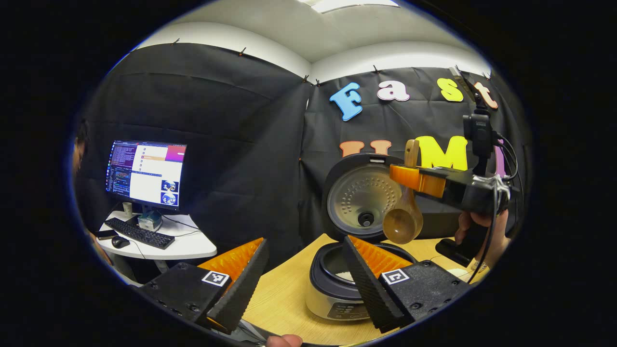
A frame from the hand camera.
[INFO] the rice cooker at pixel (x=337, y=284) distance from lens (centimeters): 16.7
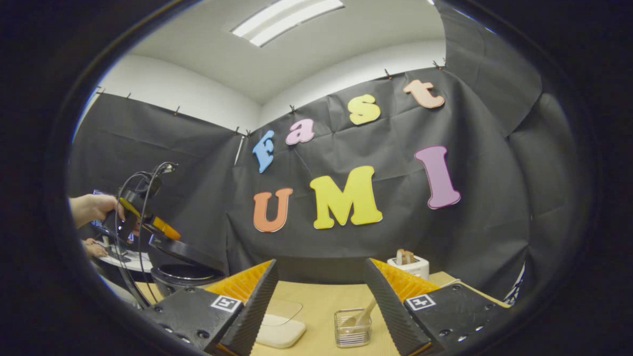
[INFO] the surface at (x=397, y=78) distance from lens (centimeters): 98.5
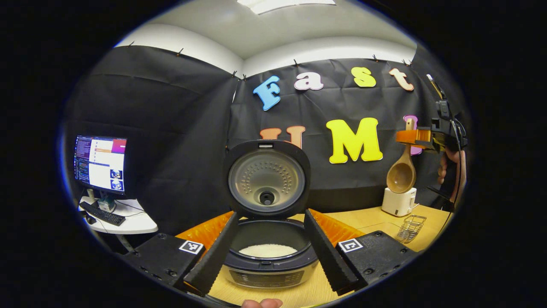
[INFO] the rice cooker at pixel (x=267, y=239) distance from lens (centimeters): 31.6
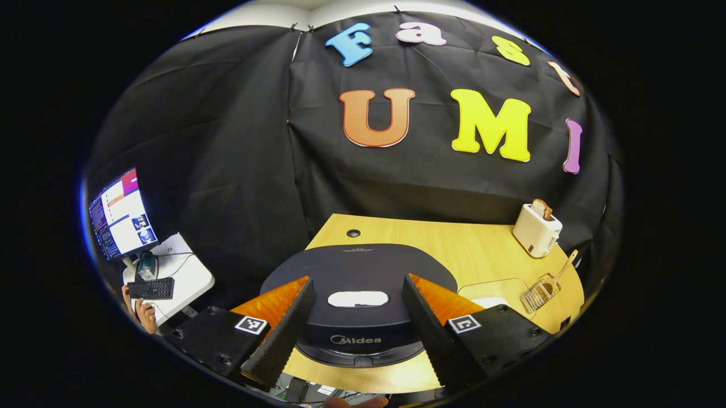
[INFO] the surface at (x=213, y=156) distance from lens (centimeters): 55.0
